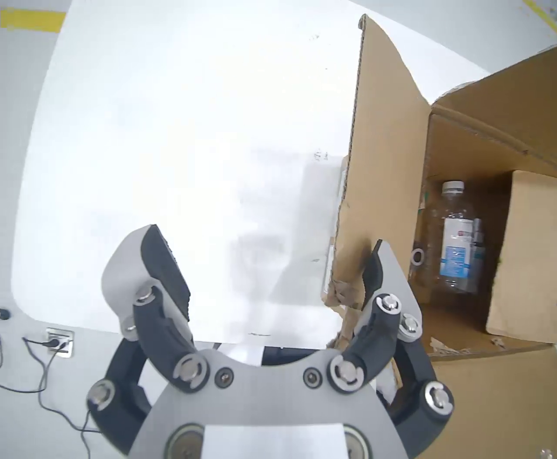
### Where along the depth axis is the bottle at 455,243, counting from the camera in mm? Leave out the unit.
285

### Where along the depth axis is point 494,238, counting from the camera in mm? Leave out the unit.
293

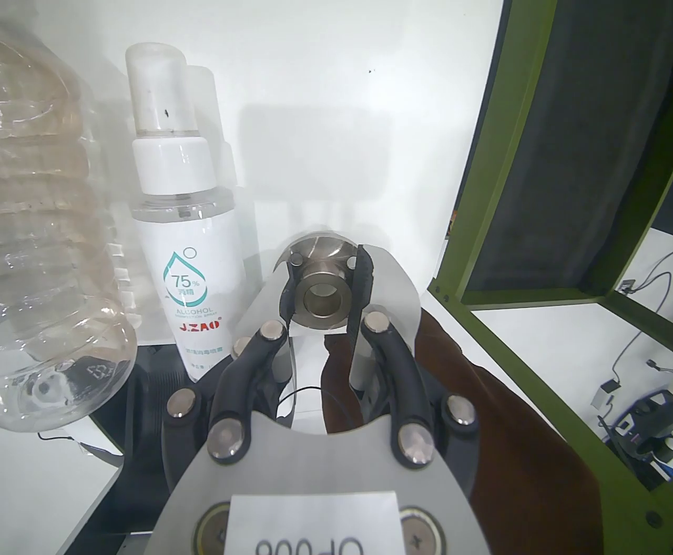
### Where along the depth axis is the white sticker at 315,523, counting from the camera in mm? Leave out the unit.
45

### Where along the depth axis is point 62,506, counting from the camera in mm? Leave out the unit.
1333

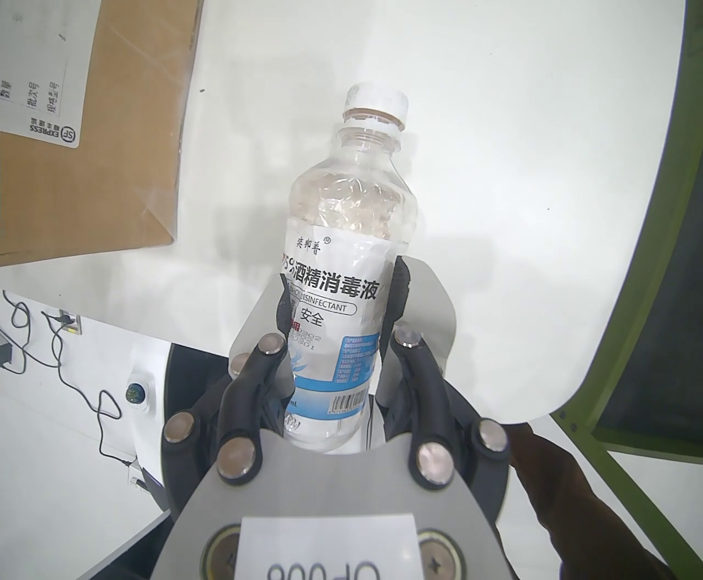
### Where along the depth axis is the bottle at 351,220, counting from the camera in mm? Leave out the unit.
107

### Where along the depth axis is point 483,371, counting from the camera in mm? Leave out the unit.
176

